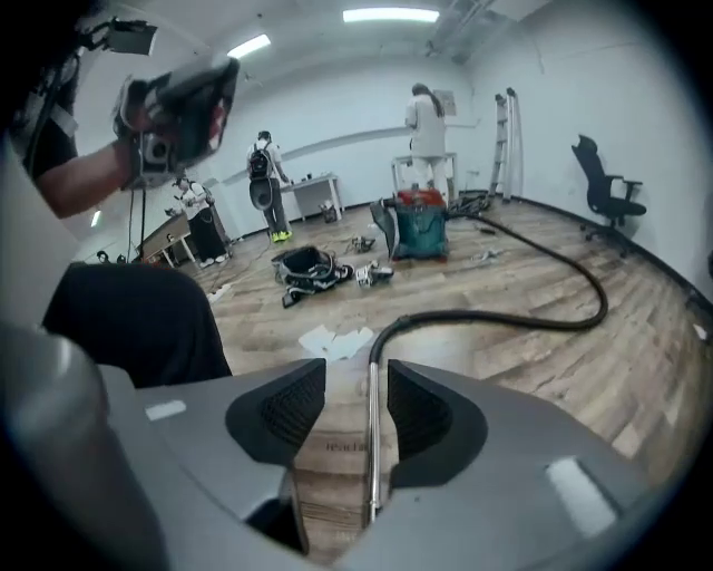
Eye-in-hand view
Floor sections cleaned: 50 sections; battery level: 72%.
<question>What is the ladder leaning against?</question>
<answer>The wall.</answer>
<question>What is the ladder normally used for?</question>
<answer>It is used for climbing up to reach high places.</answer>
<question>I need to know if the spot at pixel (269, 207) is closer than 1 meter to the camera. True or false?</question>
<answer>false</answer>
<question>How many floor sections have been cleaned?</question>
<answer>50 sections.</answer>
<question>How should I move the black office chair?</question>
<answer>Roll it gently on its casters.</answer>
